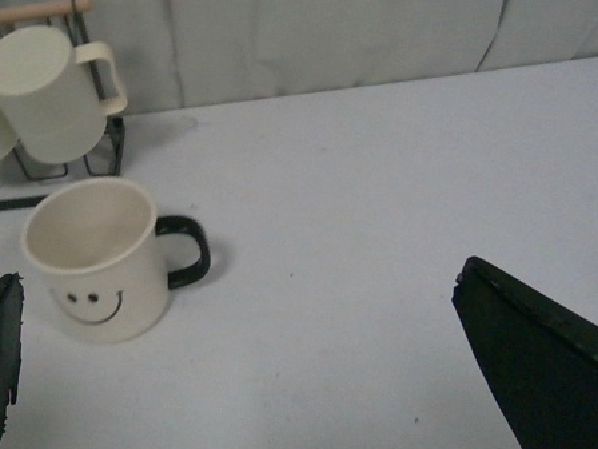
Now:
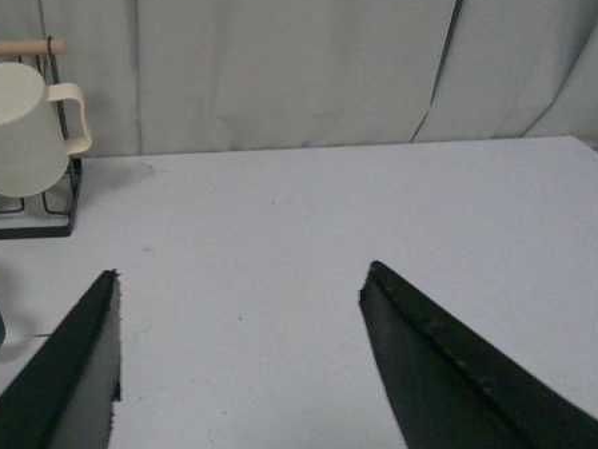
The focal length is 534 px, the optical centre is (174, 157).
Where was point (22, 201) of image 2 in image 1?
[64, 166]
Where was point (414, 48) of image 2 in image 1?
out of view
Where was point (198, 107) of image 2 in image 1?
[239, 53]
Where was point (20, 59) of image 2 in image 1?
[48, 21]
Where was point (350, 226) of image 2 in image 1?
[409, 169]
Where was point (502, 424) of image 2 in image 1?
on the gripper
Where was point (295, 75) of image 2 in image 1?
[342, 9]
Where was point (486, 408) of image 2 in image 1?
on the gripper
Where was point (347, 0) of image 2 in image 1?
out of view
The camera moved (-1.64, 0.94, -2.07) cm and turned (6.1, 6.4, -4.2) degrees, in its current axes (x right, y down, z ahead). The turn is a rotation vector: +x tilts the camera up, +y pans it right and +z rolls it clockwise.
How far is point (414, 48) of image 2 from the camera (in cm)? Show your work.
In image 1: out of view, so can't triangulate
Depth by eye ~ 56.6 cm
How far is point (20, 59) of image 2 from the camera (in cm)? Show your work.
In image 1: (48, 21)
Lens distortion: small
With the camera's turn undone = (48, 21) rotated by (-6.1, -6.4, 4.2) degrees = (-5, 66)
Disparity in x = -5 - 20 = -25 px
Pixels from centre = -5 - 174 = -179 px
Depth = (focal length * move right - pixels from centre * move ahead) / disparity = (534 * (-1.64) - (-179) * (-2.07)) / (-25) = (-875.76 - 370.53) / (-25) = -1246.29 / (-25) = 49.9 cm
